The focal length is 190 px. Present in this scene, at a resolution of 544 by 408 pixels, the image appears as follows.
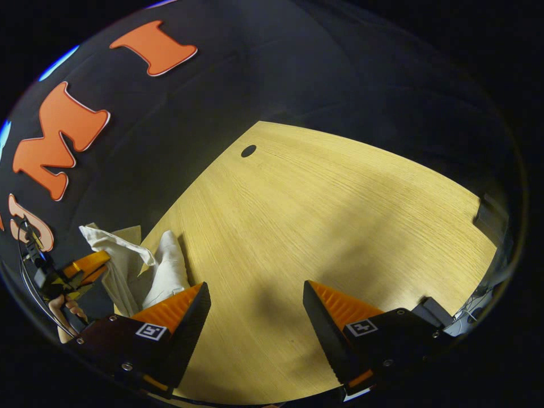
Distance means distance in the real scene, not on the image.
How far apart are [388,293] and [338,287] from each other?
69 millimetres

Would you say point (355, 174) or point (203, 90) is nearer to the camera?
point (355, 174)

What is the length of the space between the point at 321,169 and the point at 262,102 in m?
0.473

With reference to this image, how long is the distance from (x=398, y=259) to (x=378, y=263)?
2.8 cm

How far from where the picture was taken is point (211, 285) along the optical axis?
305 millimetres

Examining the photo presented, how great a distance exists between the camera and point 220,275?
12.22 inches

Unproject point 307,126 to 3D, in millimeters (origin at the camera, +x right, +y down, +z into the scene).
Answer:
(150, -353, 665)

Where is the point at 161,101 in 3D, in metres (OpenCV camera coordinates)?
(-0.319, -0.358, 0.388)

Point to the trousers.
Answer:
[137, 266]

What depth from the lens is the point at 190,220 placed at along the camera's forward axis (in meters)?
0.490

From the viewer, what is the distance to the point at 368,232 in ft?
0.724

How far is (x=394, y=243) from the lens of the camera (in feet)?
0.628

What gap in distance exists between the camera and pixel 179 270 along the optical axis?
0.321 m

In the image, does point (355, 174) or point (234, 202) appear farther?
point (234, 202)

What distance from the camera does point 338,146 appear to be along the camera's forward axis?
0.344 metres

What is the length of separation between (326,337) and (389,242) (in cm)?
17.1

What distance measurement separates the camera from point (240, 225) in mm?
362

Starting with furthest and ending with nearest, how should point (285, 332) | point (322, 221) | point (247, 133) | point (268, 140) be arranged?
point (247, 133) → point (268, 140) → point (322, 221) → point (285, 332)
